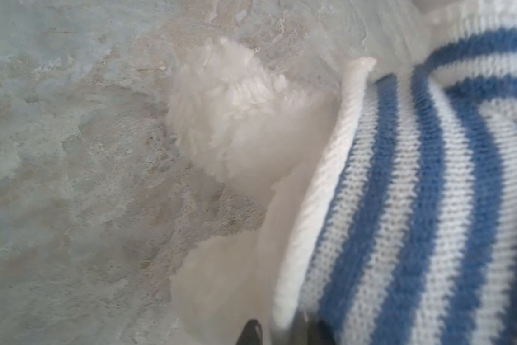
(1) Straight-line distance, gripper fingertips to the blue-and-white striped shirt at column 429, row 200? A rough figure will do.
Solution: 0.06 metres
